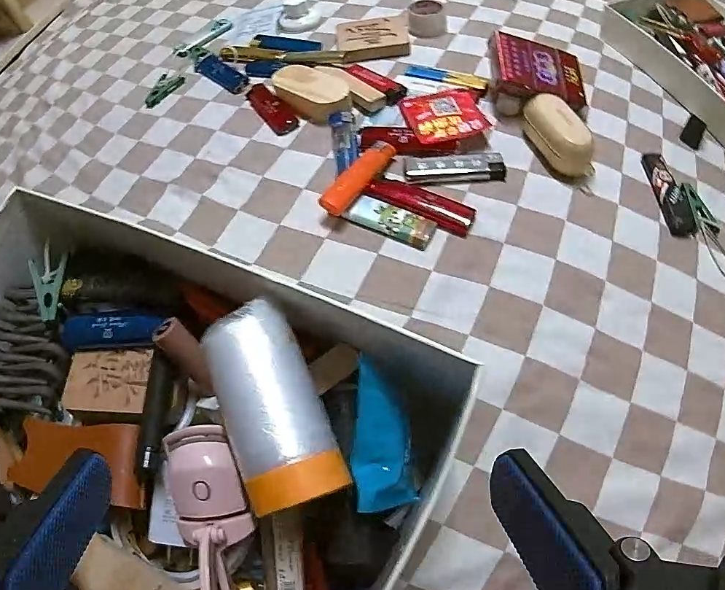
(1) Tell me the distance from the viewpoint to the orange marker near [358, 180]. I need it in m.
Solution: 0.325
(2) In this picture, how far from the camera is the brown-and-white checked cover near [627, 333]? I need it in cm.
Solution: 26.9
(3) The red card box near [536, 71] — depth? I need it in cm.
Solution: 33.8
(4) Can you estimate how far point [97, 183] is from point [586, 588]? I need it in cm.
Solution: 46.2
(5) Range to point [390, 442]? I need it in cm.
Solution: 18.1
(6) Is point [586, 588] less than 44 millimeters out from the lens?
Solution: Nope
